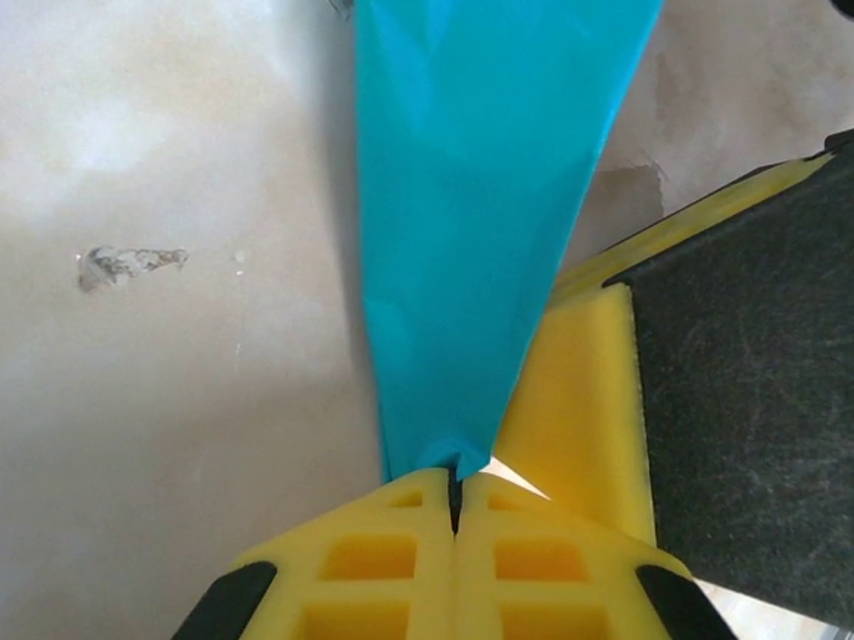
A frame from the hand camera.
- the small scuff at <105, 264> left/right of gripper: left
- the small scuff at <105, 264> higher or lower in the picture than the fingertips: higher
